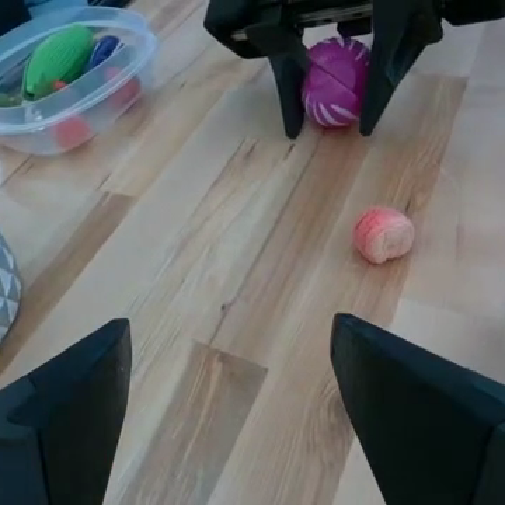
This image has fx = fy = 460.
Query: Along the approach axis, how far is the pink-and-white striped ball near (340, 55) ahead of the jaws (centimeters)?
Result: That'd be 21.9 cm.
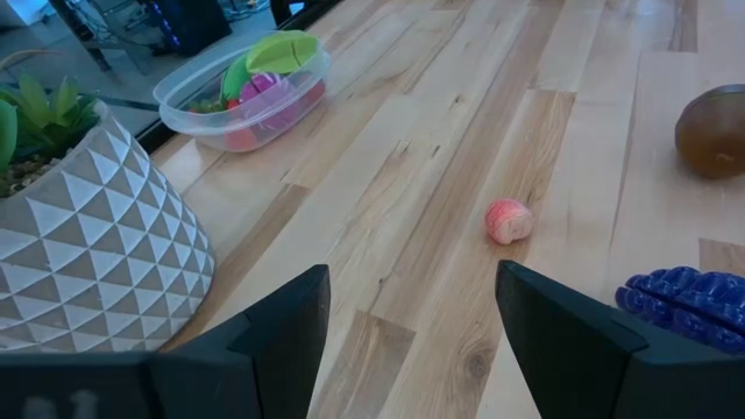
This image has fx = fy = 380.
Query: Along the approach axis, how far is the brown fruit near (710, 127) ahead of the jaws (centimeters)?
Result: That'd be 13.2 cm.
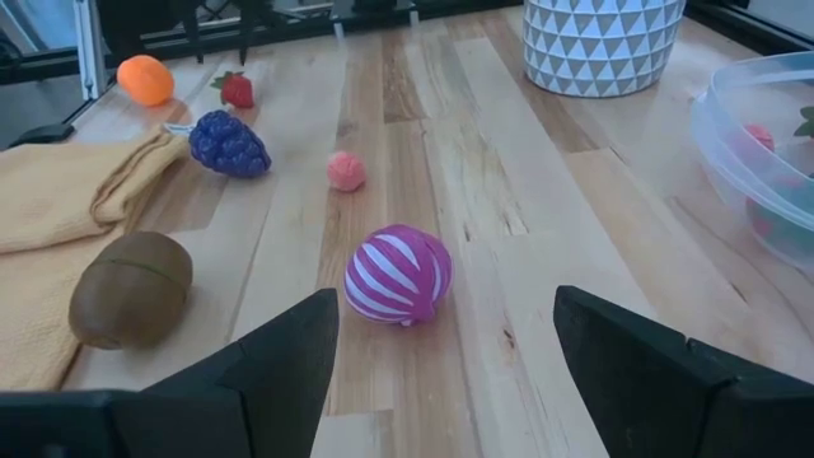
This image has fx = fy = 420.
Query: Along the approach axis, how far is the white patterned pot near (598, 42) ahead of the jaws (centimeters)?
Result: That'd be 26.5 cm.
